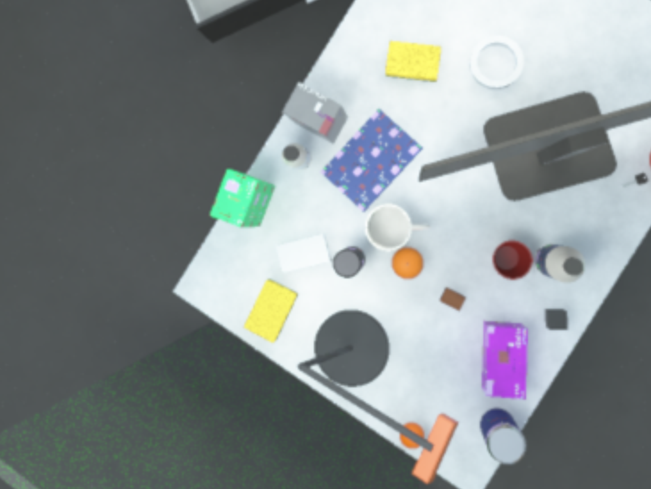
the book seen at [371, 159] depth from viewpoint:
4.6ft
point [268, 198] distance from lens:
4.6ft
the can seen at [502, 436] depth value:
4.2ft
depth reading for the sponge seen at [412, 61]:
4.5ft
